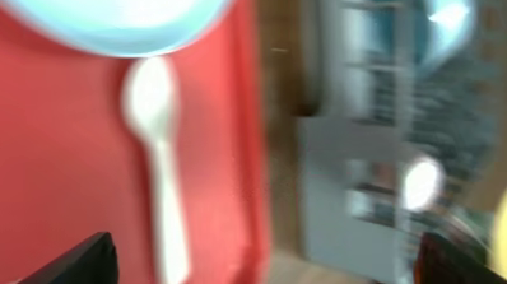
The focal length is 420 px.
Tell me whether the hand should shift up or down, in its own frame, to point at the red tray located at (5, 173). down
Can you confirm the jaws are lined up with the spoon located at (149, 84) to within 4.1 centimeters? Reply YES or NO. NO
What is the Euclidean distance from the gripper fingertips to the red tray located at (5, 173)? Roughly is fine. 16 centimeters
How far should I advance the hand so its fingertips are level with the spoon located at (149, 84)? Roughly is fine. 16 centimeters
